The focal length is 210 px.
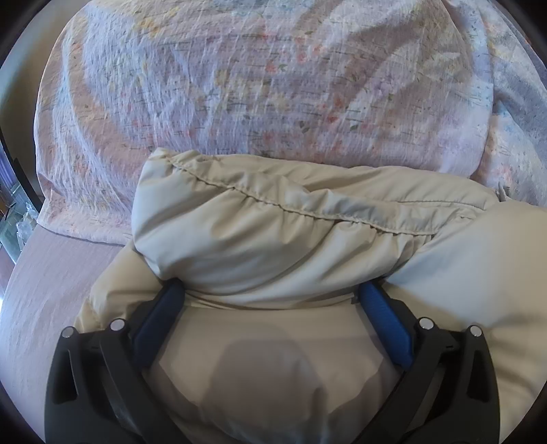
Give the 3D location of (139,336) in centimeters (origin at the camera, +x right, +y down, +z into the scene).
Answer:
(-5.1, 4.4, 6.1)

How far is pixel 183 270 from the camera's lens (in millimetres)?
98

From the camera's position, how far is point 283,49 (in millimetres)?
85

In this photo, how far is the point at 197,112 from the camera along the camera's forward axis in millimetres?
107

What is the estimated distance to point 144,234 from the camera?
93mm

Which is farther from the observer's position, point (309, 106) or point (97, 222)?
point (97, 222)

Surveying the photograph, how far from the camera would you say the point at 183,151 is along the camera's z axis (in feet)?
0.411

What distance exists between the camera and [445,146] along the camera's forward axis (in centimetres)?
11.2

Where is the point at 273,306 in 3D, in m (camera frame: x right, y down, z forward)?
(0.000, 0.046, 0.110)

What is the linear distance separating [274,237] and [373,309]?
0.065 metres

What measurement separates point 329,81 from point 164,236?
0.117 m

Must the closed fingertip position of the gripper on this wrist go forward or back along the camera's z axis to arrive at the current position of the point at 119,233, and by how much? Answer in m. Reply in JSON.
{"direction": "forward", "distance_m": 0.027}

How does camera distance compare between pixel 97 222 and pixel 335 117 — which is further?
pixel 97 222

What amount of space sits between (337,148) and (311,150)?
1.6 cm

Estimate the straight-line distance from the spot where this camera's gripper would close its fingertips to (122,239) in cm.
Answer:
14.0

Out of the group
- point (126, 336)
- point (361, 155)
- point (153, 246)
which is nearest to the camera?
point (126, 336)

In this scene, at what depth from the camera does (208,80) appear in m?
0.095

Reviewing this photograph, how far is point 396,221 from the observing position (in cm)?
9.8

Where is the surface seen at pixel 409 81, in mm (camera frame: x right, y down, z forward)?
(92, -95, 94)

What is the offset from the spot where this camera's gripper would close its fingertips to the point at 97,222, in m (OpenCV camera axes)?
(-0.179, -0.036, 0.030)

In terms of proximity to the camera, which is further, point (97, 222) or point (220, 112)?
point (97, 222)

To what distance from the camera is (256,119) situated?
0.351 feet

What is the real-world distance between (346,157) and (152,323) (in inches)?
5.36

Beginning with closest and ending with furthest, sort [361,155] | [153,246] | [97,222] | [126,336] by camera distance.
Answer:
[126,336] → [153,246] → [361,155] → [97,222]

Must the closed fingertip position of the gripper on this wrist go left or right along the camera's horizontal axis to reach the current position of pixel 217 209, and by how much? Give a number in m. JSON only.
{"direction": "left", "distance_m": 0.023}

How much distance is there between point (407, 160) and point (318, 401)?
0.505 ft
